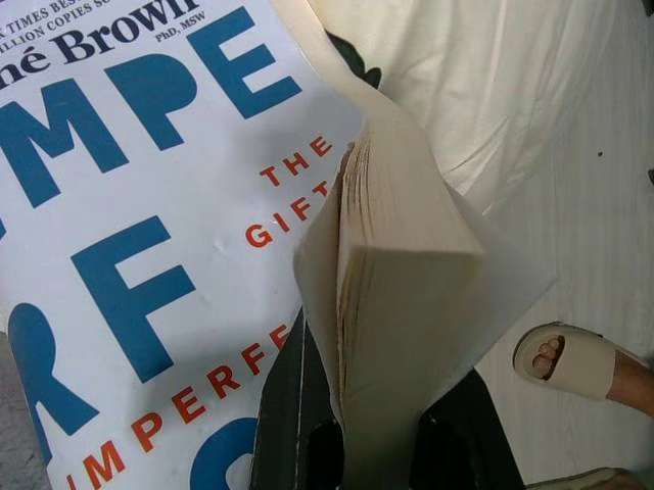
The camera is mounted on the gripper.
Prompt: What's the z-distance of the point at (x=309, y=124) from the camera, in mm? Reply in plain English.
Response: I'd estimate 135 mm.

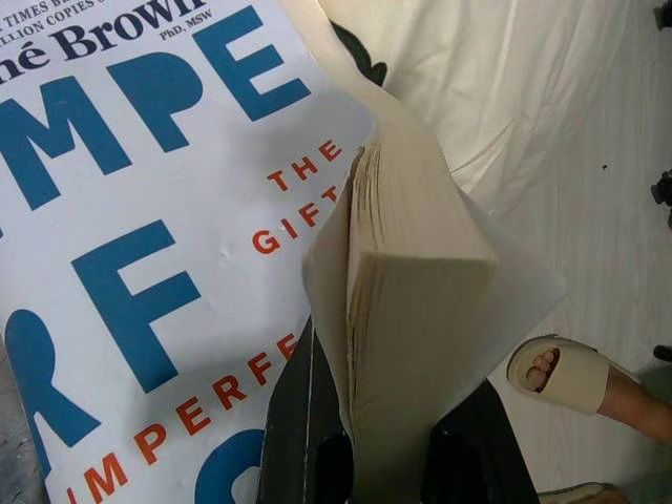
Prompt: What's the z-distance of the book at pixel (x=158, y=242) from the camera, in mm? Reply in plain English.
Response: I'd estimate 114 mm.

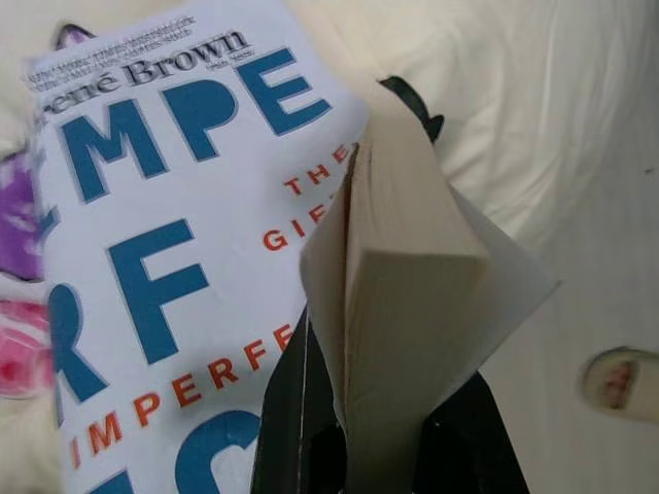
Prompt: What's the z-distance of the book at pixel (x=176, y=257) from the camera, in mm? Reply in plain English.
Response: I'd estimate 123 mm.

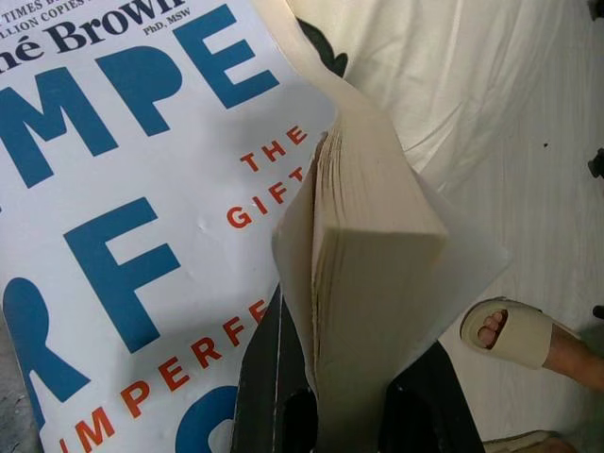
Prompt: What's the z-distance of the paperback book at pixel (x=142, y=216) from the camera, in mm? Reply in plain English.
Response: I'd estimate 114 mm.

